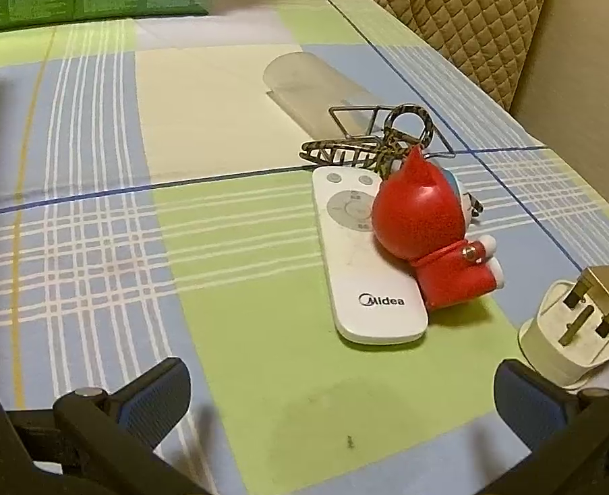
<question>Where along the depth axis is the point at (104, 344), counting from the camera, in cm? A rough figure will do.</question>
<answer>roughly 19 centimetres</answer>
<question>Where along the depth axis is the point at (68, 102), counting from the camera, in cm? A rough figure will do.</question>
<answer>roughly 31 centimetres</answer>
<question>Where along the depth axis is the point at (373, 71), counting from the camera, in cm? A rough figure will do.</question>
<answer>roughly 41 centimetres</answer>
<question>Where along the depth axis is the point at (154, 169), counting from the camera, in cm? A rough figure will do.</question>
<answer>roughly 28 centimetres</answer>
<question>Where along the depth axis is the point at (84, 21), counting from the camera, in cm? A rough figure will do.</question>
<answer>roughly 41 centimetres</answer>
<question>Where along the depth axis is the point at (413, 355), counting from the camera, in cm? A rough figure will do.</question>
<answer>roughly 22 centimetres</answer>
